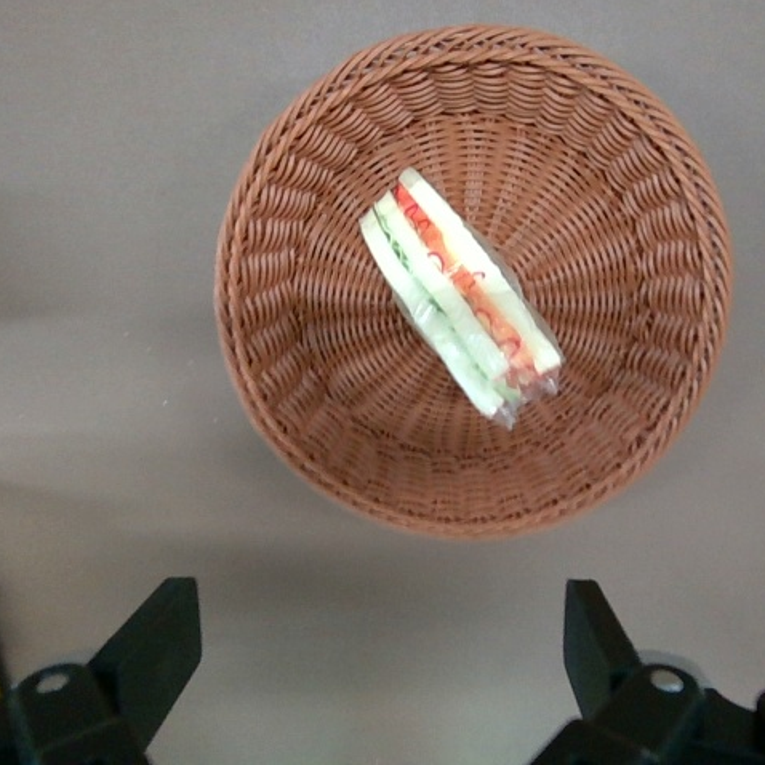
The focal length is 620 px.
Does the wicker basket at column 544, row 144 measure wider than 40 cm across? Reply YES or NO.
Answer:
NO
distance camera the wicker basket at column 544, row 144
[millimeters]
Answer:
364 mm
